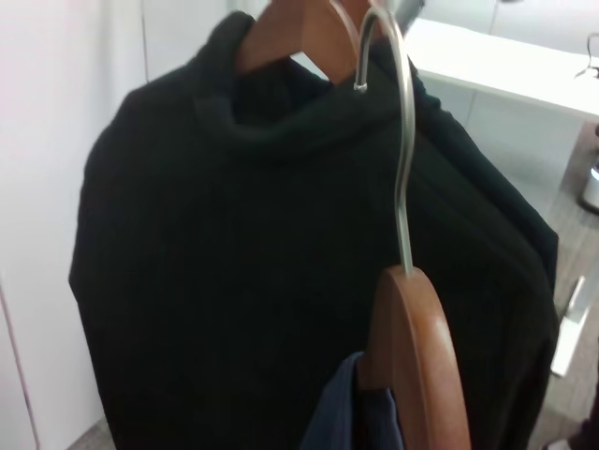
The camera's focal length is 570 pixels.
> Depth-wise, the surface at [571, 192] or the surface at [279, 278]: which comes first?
surface at [279, 278]
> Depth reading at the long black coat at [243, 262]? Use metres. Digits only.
0.480
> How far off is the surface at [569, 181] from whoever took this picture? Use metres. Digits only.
2.425
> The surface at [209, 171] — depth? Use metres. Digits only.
0.473
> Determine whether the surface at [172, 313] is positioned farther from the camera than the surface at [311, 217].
yes
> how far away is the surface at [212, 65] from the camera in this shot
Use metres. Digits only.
0.466
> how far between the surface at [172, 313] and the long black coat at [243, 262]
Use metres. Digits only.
0.117
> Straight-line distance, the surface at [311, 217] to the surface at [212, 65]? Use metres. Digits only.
0.150
